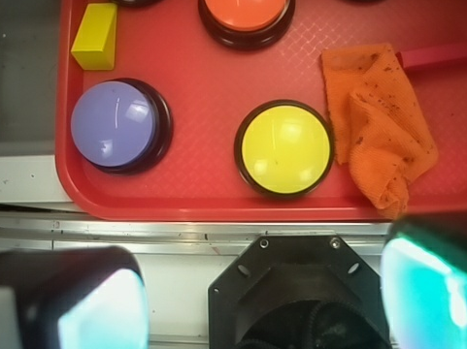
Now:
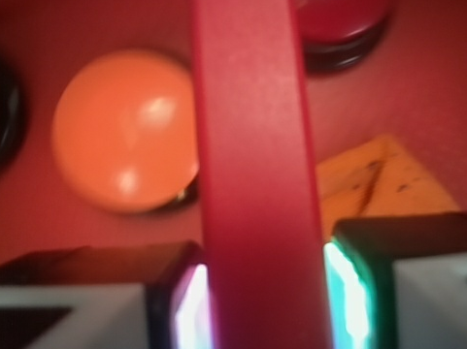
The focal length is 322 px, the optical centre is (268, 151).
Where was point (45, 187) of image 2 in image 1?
[181, 15]
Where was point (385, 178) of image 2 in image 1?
[378, 62]
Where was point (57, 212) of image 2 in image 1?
[183, 30]
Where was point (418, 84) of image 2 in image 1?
[413, 25]
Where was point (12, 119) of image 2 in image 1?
out of view
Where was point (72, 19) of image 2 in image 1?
out of view
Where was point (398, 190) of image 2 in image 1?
[385, 69]
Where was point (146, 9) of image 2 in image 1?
out of view
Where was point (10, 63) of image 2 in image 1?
out of view
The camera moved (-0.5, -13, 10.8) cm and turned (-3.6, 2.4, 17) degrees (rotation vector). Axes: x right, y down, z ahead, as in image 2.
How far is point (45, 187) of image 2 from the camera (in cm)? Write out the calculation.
In image 1: (181, 15)
Lens distortion: too large to triangulate
Depth ≈ 16.7 cm
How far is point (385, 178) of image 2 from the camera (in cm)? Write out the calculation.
In image 1: (378, 62)
Lens distortion: small
Without the rotation = (378, 62) rotated by (3.6, -2.4, -17) degrees = (332, 14)
Disparity in y = 14 - 178 = -164 px
Pixels from centre = 14 - 151 = -137 px
Depth = (focal length * move down - pixels from centre * move ahead) / disparity = (322 * (-13) - (-137) * 10.8) / (-164) = (-4186 - (-1479.6)) / (-164) = -2706.4 / (-164) = 16.5 cm
